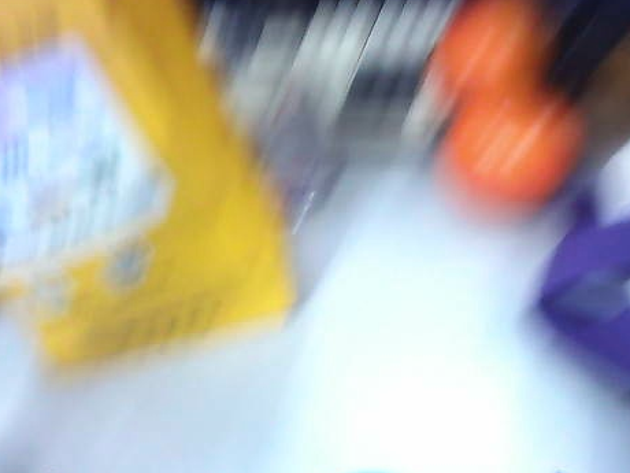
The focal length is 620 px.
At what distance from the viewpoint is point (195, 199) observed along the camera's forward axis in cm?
31.0

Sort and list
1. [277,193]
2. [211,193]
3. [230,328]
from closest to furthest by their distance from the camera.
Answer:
[211,193] → [230,328] → [277,193]

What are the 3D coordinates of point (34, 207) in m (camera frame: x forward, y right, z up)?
(0.288, -0.123, 0.013)

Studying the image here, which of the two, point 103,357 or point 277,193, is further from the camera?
point 277,193

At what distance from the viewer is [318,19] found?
0.584 metres

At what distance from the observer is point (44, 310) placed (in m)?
0.342

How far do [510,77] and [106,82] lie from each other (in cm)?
25.5

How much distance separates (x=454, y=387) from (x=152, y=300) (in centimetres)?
16.9

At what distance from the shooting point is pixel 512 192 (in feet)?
1.191

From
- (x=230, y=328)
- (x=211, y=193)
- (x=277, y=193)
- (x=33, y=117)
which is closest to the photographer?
(x=33, y=117)

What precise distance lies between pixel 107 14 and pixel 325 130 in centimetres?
24.6

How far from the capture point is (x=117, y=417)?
0.375 meters

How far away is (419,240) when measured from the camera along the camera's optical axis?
42.0 centimetres

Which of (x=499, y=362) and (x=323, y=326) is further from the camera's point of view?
(x=323, y=326)

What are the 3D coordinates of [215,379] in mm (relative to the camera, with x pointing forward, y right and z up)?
(376, -59, -85)

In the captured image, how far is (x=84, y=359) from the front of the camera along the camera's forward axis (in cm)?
38.8

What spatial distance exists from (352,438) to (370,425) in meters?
0.011

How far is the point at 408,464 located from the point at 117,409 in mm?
180

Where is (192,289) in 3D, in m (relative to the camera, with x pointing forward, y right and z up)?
(0.349, -0.067, -0.029)

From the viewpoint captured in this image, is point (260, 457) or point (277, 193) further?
point (277, 193)

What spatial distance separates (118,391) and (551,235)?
28.7 cm

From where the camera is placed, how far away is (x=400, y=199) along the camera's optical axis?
1.504 ft

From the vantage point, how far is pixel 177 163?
294 millimetres
